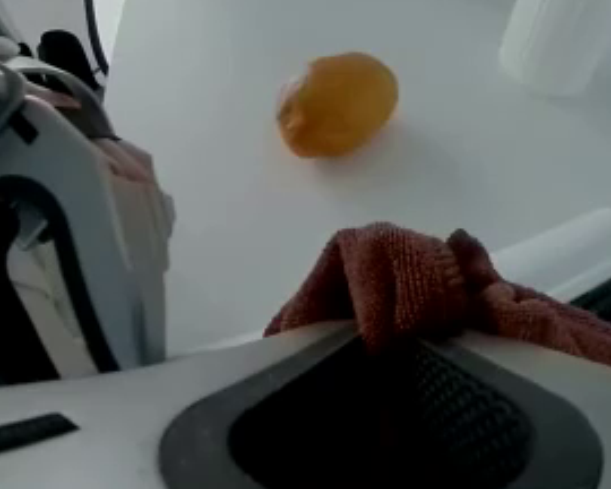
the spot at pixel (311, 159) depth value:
260 millimetres
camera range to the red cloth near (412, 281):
100 millimetres
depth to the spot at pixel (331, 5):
324 millimetres
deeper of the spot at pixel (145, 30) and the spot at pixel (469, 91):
the spot at pixel (145, 30)
